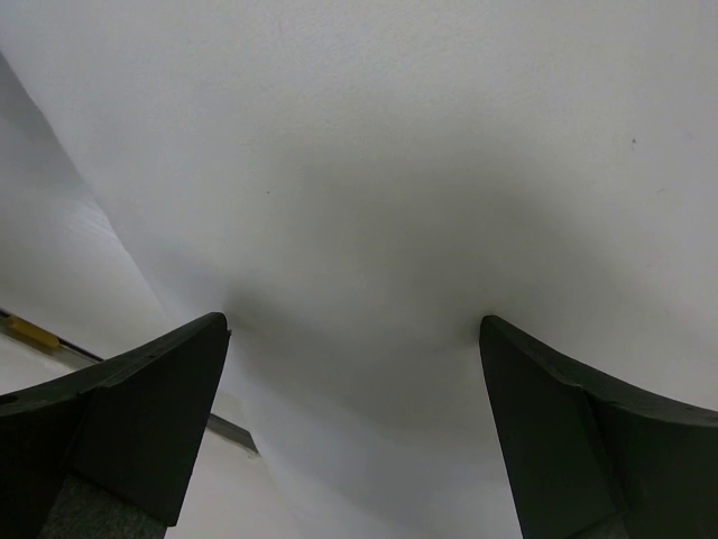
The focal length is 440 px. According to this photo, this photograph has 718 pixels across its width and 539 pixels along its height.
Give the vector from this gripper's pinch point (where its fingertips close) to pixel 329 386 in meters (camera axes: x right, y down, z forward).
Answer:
(-0.010, 0.029, 0.028)

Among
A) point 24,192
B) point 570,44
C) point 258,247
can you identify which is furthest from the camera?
point 24,192

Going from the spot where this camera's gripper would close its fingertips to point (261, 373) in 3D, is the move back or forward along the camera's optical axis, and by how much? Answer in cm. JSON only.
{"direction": "forward", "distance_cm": 3.3}

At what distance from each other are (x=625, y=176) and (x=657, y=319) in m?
0.050

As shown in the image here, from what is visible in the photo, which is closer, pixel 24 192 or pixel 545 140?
pixel 545 140

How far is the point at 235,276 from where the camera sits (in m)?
0.156

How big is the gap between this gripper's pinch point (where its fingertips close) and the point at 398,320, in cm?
1.7

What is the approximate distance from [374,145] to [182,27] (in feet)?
0.200

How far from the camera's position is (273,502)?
14.98 inches

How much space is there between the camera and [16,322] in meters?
0.320

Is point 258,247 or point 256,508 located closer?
point 258,247

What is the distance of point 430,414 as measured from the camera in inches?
6.96

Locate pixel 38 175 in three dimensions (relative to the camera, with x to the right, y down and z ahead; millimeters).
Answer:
(-222, -61, 292)

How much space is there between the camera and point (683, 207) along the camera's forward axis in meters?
0.121

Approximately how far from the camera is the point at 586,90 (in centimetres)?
11.0

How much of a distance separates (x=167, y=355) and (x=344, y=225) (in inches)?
2.49

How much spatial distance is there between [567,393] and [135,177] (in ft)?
0.474

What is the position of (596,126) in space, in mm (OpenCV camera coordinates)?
(59, -37, 114)

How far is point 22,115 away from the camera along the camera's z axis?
0.281 m

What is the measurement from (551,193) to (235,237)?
0.100 m

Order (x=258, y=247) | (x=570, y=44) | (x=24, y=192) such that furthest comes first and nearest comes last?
(x=24, y=192) → (x=258, y=247) → (x=570, y=44)

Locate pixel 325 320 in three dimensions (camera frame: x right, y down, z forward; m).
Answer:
(-0.015, 0.019, 0.158)

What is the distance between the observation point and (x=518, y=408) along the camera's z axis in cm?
11.0

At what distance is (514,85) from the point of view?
112 millimetres

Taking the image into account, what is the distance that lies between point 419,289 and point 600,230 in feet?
0.188

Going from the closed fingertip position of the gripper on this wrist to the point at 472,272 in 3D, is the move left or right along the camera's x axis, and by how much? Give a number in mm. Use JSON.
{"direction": "right", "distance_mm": 39}

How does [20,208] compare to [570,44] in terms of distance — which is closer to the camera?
[570,44]
